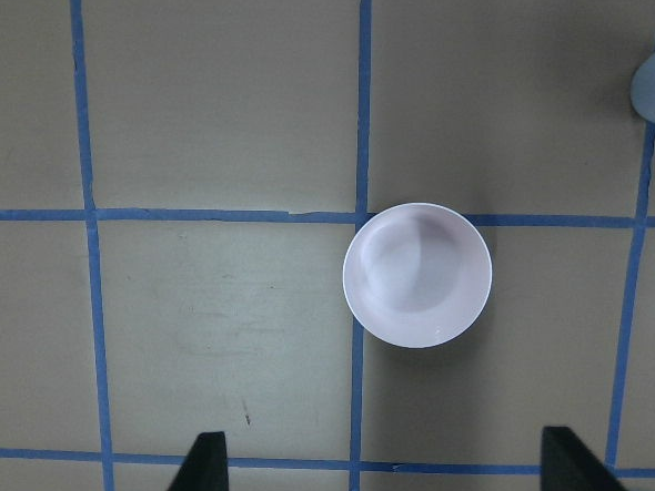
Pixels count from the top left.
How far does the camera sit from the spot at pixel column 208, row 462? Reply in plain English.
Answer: From where the picture was taken, the spot at pixel column 208, row 462 is about 12.7 cm away.
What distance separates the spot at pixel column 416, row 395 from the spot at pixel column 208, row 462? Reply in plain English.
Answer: Between the spot at pixel column 416, row 395 and the spot at pixel column 208, row 462, the distance is 37.3 cm.
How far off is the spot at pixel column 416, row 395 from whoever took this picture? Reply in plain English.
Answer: From the lens, the spot at pixel column 416, row 395 is about 47.3 cm away.
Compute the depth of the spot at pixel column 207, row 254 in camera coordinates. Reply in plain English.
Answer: In camera coordinates, the spot at pixel column 207, row 254 has a depth of 46.3 cm.
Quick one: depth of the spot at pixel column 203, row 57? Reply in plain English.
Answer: From where the picture was taken, the spot at pixel column 203, row 57 is about 43.5 cm away.
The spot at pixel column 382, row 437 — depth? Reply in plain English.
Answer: In camera coordinates, the spot at pixel column 382, row 437 has a depth of 48.1 cm.
